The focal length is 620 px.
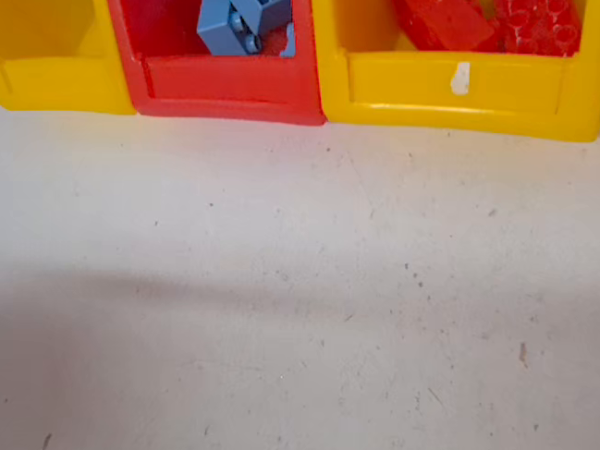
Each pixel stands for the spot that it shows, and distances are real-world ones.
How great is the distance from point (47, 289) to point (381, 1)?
239 millimetres

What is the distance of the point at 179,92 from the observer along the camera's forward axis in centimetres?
34.3

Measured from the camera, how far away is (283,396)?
0.277m

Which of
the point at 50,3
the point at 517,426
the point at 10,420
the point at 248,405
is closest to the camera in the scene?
the point at 517,426

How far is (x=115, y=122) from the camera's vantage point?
414 mm

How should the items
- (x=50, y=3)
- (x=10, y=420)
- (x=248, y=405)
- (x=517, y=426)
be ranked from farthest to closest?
(x=50, y=3)
(x=10, y=420)
(x=248, y=405)
(x=517, y=426)

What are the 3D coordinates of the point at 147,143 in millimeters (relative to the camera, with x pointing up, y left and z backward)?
(43, 91, -393)

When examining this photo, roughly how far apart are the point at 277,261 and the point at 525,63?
0.460ft

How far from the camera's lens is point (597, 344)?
0.229 meters

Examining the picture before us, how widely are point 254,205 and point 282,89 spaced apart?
59 mm

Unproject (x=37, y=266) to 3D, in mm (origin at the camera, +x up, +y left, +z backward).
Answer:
(-26, 158, -388)

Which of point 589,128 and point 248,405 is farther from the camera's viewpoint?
point 248,405

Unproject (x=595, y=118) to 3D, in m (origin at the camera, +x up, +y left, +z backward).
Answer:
(0.036, -0.112, -0.236)

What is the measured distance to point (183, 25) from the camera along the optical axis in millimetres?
371

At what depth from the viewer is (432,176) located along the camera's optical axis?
295 millimetres

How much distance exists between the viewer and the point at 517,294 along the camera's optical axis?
0.251 metres

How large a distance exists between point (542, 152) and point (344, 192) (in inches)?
3.70

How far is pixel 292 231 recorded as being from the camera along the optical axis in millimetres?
316

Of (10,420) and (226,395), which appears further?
(10,420)

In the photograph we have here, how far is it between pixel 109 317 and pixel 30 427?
0.228 ft

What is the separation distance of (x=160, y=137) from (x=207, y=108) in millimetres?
66

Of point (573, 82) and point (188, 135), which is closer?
point (573, 82)

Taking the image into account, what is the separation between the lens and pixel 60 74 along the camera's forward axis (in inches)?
15.26
